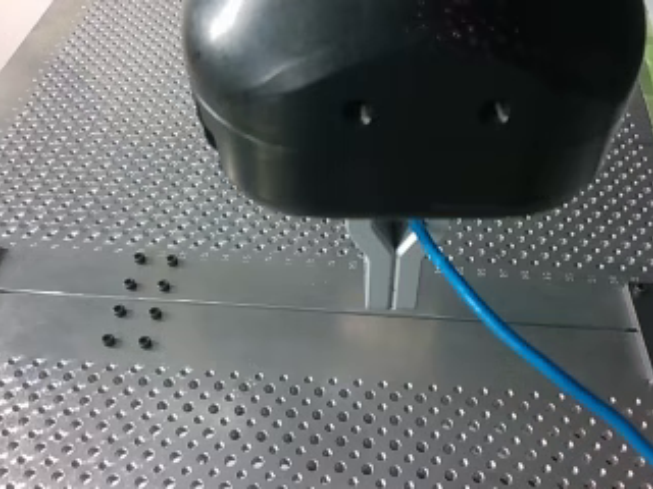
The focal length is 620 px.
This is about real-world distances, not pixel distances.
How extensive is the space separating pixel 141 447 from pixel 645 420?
15.03 inches

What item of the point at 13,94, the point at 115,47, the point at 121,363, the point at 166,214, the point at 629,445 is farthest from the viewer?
the point at 115,47

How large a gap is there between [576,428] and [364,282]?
21.3cm

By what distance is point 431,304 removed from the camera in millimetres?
544

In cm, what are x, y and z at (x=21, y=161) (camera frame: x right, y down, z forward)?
(-32.3, -8.7, 67.4)

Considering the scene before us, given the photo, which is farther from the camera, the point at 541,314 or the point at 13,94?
the point at 13,94

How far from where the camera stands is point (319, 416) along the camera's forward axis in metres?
0.477

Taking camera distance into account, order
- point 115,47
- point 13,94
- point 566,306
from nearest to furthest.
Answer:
point 566,306 < point 13,94 < point 115,47

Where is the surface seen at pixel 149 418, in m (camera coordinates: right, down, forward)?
(-0.134, 0.133, 0.474)

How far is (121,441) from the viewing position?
46.1 centimetres

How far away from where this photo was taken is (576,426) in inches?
18.30

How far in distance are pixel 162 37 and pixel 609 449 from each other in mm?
721

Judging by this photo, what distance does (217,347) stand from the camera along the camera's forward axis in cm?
51.6

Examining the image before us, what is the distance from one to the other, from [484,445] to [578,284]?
0.190 m

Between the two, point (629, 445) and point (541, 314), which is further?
point (541, 314)

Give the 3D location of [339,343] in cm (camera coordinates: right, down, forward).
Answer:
(1.1, 8.3, 51.8)

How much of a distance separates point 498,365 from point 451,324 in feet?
0.172

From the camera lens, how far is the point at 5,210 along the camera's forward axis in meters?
0.625

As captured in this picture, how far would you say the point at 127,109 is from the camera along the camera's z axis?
2.420ft

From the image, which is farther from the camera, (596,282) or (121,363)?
(596,282)

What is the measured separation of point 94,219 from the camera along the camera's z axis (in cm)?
61.8

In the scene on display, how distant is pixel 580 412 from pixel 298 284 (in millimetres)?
257

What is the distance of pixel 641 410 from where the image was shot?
0.474 meters
